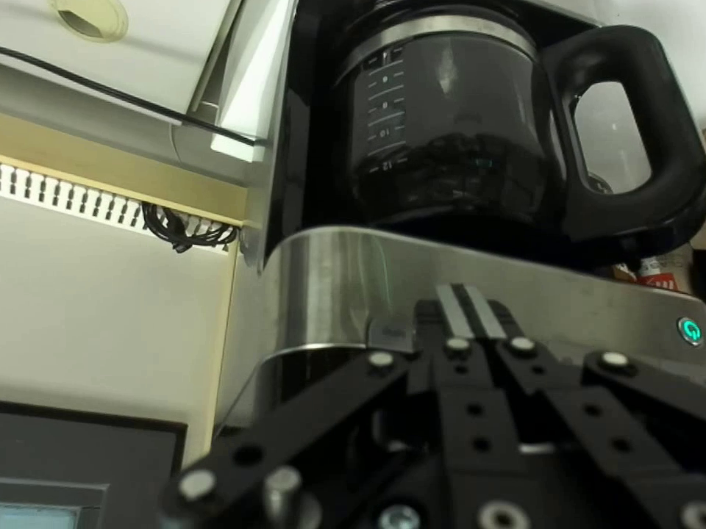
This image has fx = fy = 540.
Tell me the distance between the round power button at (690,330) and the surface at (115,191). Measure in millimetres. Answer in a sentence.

The round power button at (690,330) and the surface at (115,191) sit about 513 millimeters from each other.

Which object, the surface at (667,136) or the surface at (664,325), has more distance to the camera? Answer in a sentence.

Depth comparison of the surface at (667,136) and the surface at (664,325): the farther is the surface at (667,136).

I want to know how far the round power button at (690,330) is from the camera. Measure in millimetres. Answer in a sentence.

From the lens, the round power button at (690,330) is about 204 millimeters away.

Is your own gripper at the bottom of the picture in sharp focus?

No, the gripper looks blurry.

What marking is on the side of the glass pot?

It has a light-coloured scale of lines and numbers.

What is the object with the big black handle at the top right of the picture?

It's a coffee pot, sitting in a coffee maker.

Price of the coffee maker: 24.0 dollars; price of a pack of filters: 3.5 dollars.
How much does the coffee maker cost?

The coffee maker costs 24.0 dollars.

